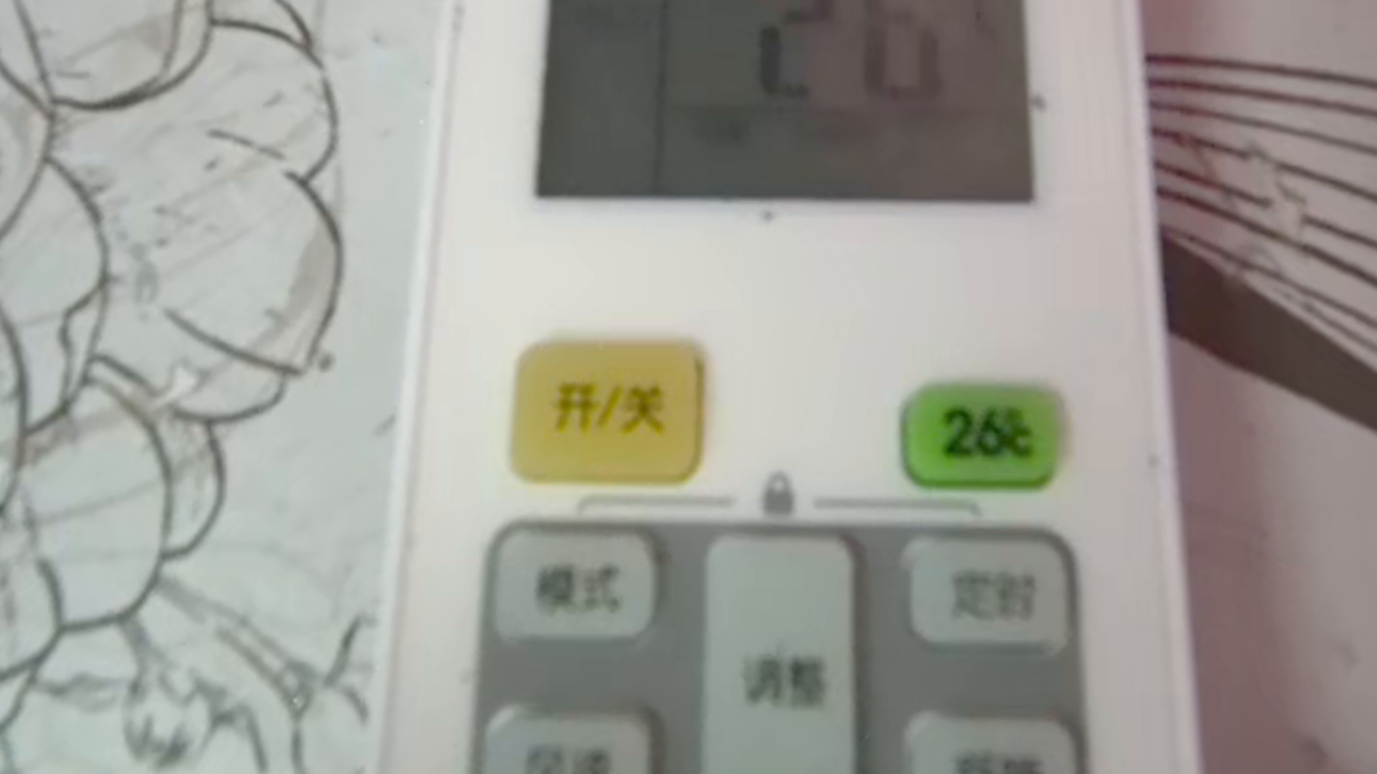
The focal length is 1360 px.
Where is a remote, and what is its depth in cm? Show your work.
Location: (786, 612)
Edge pixels: (389, 574), (1181, 574)
Size in pixels = 1181 - 389 = 792 px
True size ≈ 5.4 cm
Depth = focal length * true size / size in pixels = 1360 * 5.4 / 792 = 9.3 cm
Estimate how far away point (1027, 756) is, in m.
0.09
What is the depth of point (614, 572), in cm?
9.1
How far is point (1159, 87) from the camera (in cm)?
12.3
